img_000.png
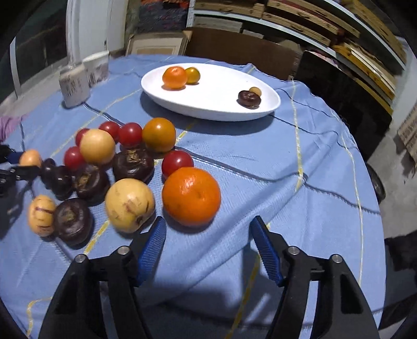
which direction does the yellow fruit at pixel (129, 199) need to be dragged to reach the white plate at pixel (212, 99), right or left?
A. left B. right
B

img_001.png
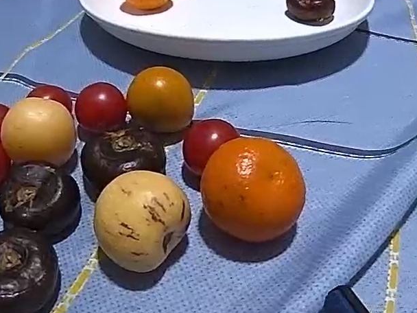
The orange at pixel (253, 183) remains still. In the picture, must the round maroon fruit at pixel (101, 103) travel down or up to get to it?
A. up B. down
B

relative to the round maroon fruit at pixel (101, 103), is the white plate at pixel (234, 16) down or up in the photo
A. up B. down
A

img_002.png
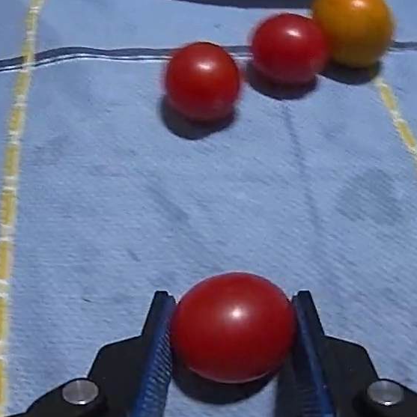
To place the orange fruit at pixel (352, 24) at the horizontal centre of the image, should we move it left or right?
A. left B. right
A

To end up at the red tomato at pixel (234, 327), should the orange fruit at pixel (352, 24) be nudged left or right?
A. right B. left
B

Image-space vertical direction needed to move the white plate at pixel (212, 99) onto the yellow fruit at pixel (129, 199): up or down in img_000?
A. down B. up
A

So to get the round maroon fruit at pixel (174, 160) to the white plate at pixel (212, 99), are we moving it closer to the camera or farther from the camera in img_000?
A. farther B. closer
A

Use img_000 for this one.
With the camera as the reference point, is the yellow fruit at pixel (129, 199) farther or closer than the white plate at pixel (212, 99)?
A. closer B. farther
A

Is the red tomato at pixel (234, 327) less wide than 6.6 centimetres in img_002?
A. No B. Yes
B

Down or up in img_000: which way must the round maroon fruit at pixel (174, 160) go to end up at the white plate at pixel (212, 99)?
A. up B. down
A

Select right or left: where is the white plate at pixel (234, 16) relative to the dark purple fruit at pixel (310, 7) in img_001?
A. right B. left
B

